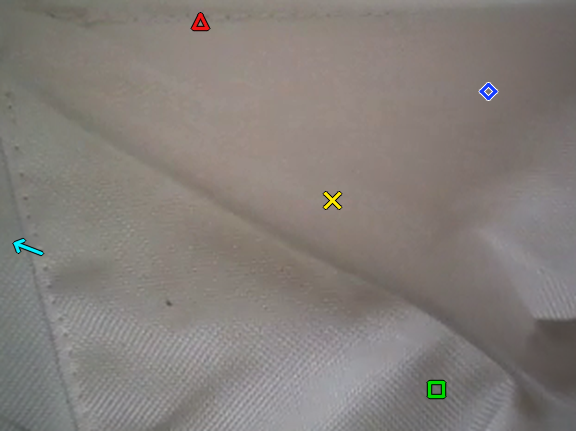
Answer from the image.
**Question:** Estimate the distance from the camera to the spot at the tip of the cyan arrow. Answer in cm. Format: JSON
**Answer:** {"result_cm": 15.3}

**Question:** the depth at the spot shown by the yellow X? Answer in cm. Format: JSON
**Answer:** {"result_cm": 15.3}

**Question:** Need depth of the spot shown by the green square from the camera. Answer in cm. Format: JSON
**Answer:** {"result_cm": 14.7}

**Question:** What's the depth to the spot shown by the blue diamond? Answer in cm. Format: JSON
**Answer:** {"result_cm": 17.3}

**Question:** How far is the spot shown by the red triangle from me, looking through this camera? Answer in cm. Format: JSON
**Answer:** {"result_cm": 16.3}

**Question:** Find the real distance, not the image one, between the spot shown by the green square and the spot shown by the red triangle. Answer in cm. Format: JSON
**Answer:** {"result_cm": 9.4}

